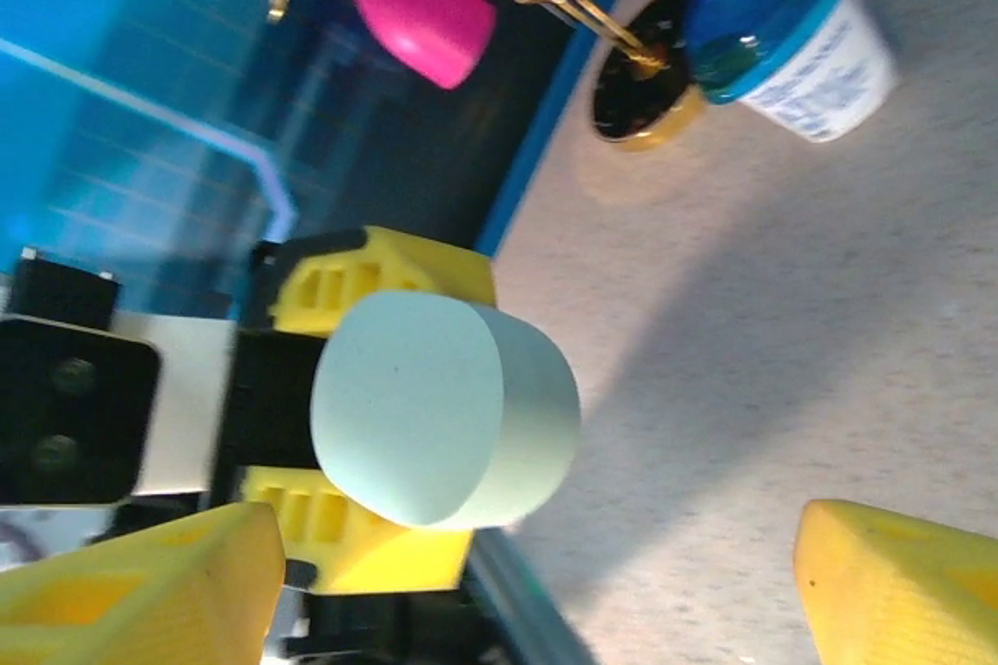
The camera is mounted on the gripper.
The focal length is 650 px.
The case at <444, 412> closer than 1.3 cm to the fingertips? (yes/no) Answer: no
